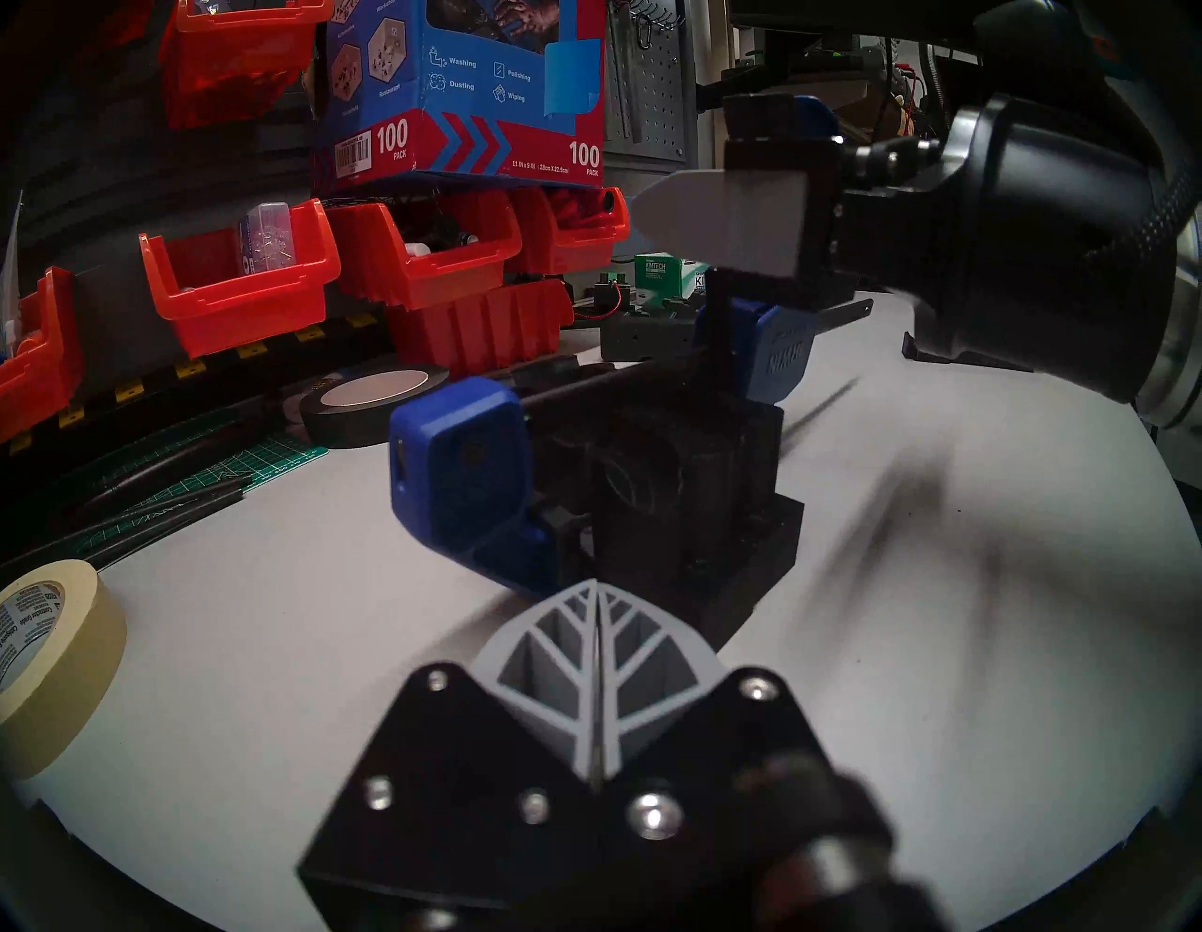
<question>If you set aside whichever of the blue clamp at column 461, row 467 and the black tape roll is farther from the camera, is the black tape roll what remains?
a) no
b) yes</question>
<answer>a</answer>
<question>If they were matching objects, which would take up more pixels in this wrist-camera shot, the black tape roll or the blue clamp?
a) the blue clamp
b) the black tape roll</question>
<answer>a</answer>
